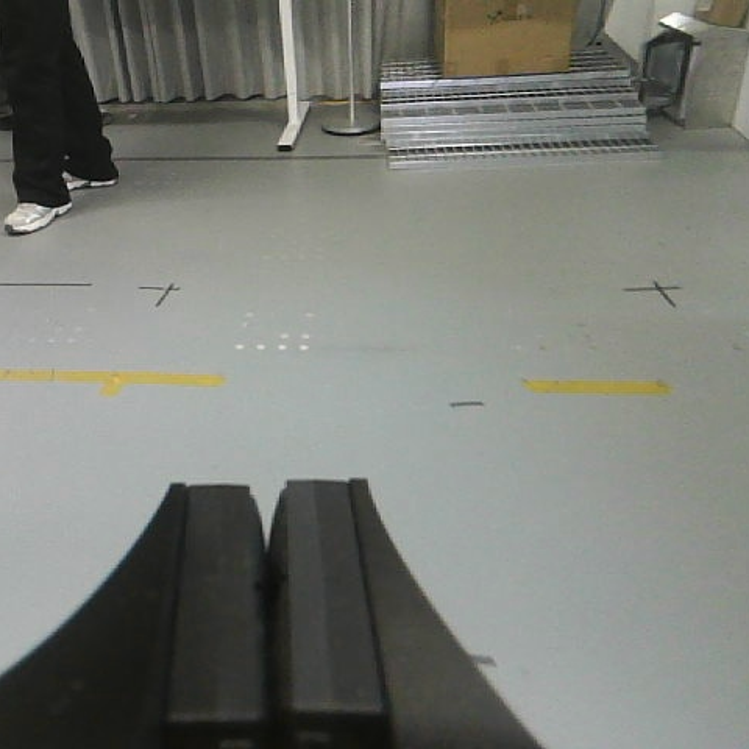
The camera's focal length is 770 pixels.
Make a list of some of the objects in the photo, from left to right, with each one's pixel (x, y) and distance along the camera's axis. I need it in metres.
1. white metal stand: [297, 108]; 3.431 m
2. round base pole stand: [358, 120]; 3.344 m
3. brown cardboard box: [473, 38]; 2.975 m
4. gray metal ramp: [592, 111]; 2.869 m

